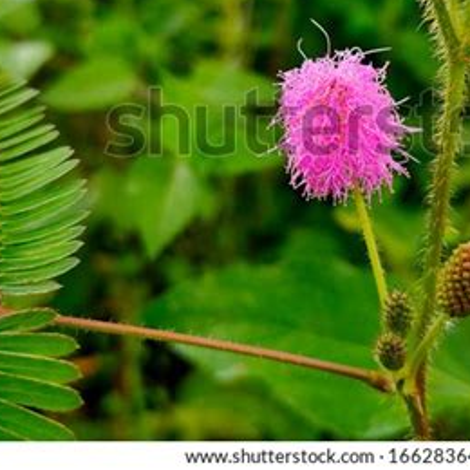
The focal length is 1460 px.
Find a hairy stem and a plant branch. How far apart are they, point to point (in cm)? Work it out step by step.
Hairy stem: at (436, 239), depth ~ 20.1 cm
Plant branch: at (199, 340), depth ~ 19.6 cm
Difference across the image ~ 3.5 cm
Depth difference = 20.1 - 19.6 = 0.5 cm
Total distance = sqrt(difference across the image**2 + depth difference**2) = sqrt(3.5**2 + 0.5**2) = 3.5 cm
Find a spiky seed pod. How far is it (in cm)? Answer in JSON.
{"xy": [467, 279], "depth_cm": 19.4}
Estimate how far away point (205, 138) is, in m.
0.294
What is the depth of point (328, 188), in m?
0.212
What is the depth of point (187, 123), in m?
0.292
